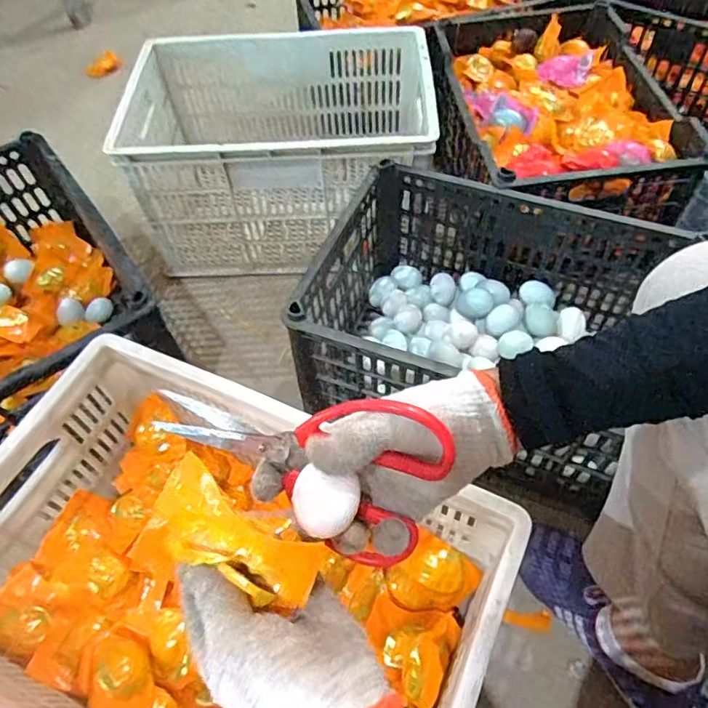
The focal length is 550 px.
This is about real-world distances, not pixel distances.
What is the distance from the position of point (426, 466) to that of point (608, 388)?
118mm

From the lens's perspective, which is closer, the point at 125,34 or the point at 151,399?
the point at 151,399

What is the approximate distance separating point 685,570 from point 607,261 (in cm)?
42.3

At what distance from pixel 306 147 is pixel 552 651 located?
701mm

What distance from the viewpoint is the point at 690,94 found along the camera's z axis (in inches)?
38.94

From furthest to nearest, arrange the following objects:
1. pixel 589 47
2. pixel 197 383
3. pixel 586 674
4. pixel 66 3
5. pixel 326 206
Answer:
pixel 66 3 → pixel 589 47 → pixel 326 206 → pixel 586 674 → pixel 197 383

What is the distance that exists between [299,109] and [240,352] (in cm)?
49.6

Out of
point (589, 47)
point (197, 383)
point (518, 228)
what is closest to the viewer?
point (197, 383)

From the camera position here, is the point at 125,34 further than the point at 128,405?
Yes

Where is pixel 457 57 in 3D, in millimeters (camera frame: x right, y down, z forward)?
(186, -531, 983)

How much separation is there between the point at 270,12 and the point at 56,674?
5.351ft

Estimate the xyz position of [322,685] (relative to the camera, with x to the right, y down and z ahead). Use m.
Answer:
(-0.015, 0.157, 0.259)

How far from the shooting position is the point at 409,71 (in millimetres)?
956

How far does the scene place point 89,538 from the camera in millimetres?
601

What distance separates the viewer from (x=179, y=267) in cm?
96.7

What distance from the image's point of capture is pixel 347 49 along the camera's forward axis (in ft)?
3.110

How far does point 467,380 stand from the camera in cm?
34.8

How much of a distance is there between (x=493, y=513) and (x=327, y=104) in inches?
33.33

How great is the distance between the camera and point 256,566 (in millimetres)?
279

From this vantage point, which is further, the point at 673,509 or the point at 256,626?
the point at 673,509

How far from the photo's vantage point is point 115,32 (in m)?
1.567

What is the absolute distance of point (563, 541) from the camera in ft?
2.168

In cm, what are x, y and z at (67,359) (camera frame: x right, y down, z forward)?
(-32.2, 0.6, 61.6)
